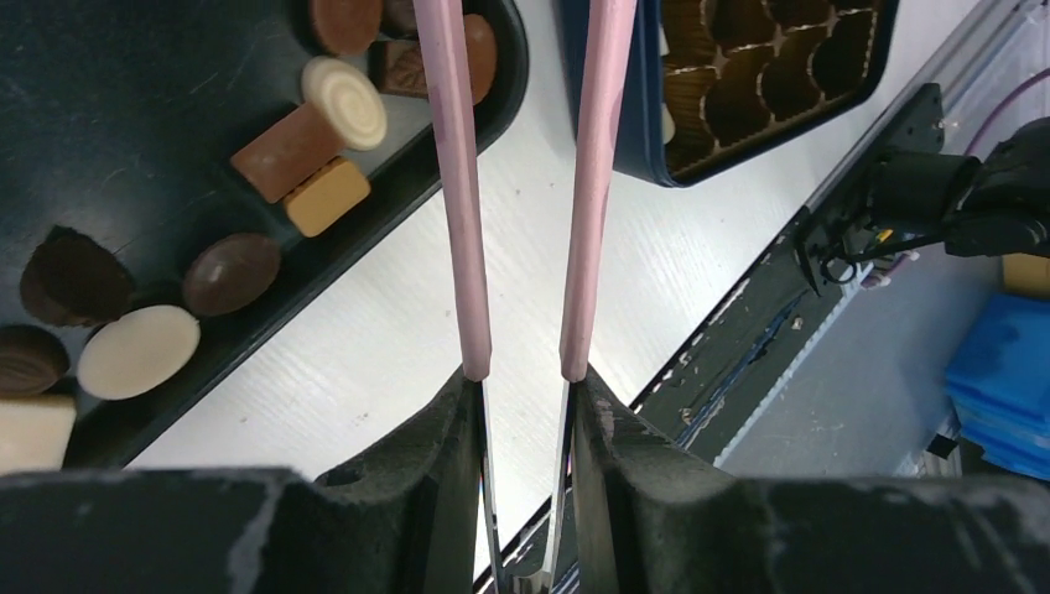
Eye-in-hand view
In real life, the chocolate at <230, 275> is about 3.6 cm long.
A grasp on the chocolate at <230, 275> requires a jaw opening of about 2.5 cm.
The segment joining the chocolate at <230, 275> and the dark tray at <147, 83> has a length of 7.0 cm.
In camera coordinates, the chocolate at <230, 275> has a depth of 19.5 cm.
